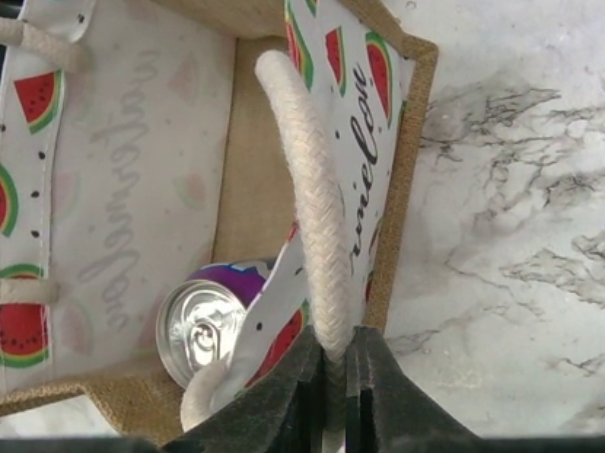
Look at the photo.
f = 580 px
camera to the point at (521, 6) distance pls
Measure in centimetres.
It's 30.9 centimetres away.
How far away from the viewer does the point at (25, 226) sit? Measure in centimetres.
It's about 28.3 centimetres away.
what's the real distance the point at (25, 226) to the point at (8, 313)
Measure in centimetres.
It's about 4.1 centimetres.
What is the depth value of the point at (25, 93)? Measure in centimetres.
27.4 centimetres or so.
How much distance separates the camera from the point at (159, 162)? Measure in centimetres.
Looks like 34.6 centimetres.
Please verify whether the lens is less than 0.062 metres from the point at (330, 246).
no
